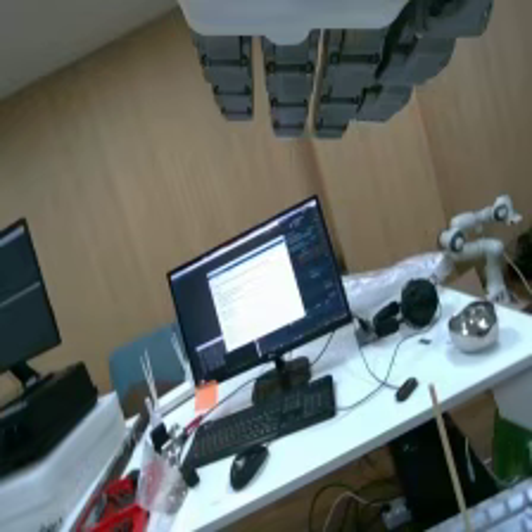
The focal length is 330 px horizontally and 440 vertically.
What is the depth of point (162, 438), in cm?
108.2
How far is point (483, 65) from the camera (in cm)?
264.9
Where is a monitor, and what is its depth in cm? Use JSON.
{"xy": [274, 288], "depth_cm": 106.9}
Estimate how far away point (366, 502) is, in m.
1.548
